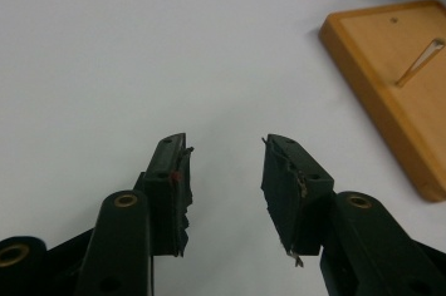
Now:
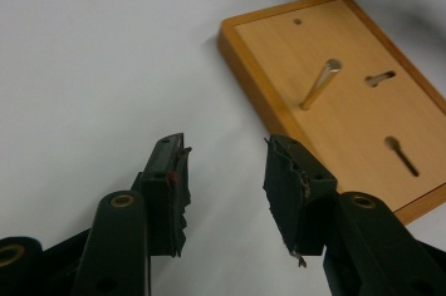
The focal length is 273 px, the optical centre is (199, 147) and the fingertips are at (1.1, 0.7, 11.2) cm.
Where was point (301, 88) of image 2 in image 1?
[396, 71]
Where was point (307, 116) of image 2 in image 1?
[401, 92]
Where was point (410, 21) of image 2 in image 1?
out of view
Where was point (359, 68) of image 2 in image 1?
out of view
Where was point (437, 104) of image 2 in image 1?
out of view
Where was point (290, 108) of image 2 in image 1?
[387, 84]
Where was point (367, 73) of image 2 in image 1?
out of view
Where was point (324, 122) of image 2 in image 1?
[417, 98]
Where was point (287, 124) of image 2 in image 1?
[383, 96]
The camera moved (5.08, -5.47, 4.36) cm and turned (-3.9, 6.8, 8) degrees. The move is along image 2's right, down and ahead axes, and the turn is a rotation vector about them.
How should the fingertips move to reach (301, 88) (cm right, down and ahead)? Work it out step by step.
Match in image 1: (396, 71)
Lens distortion: small
Corrected for the turn = (396, 71) rotated by (3.9, -6.8, -8) degrees = (342, 33)
Shift in y = 33 - 88 = -55 px
Pixels from centre = 33 - 147 = -114 px
Depth = (focal length × move down - pixels from centre × move ahead) / shift = (273 × (-5.47) - (-114) × 4.36) / (-55) = (-1493.31 - (-497.04)) / (-55) = -996.27 / (-55) = 18.1 cm
Right of the camera = (x - centre x) × depth / focal length = (301 - 199) × 18.1 / 273 = 6.8 cm
Down from the camera = (y - centre y) × depth / focal length = (88 - 147) × 18.1 / 273 = -3.9 cm
Offset = (right, down, depth) - fingertips = (6.8, -3.9, 18.1) - (1.1, 0.7, 11.2) = (5.7, -4.6, 6.9) cm
Would the fingertips close on that exact spot? no
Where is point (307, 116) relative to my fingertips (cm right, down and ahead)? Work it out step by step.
Match in image 1: (401, 92)
Lens distortion: small
Corrected for the turn = (401, 92) rotated by (3.9, -6.8, -8) degrees = (348, 53)
Shift in y = 53 - 116 = -63 px
Pixels from centre = 53 - 147 = -94 px
Depth = (focal length × move down - pixels from centre × move ahead) / shift = (273 × (-5.47) - (-94) × 4.36) / (-63) = (-1493.31 - (-409.84)) / (-63) = -1083.47 / (-63) = 17.2 cm
Right of the camera = (x - centre x) × depth / focal length = (307 - 199) × 17.2 / 273 = 6.8 cm
Down from the camera = (y - centre y) × depth / focal length = (116 - 147) × 17.2 / 273 = -2.0 cm
Offset = (right, down, depth) - fingertips = (6.8, -2.0, 17.2) - (1.1, 0.7, 11.2) = (5.7, -2.7, 6.0) cm
Would the fingertips close on that exact spot? no
